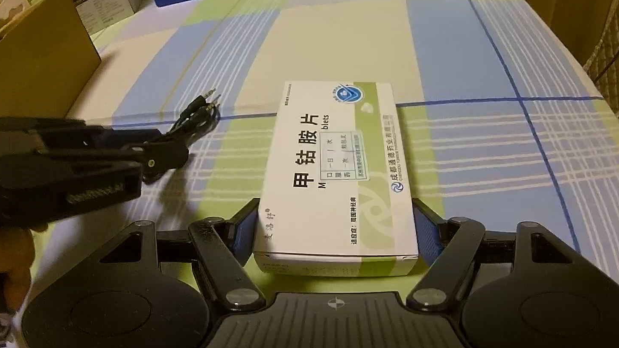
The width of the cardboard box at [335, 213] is 64 millimetres.
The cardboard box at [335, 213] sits 127 millimetres from the camera.
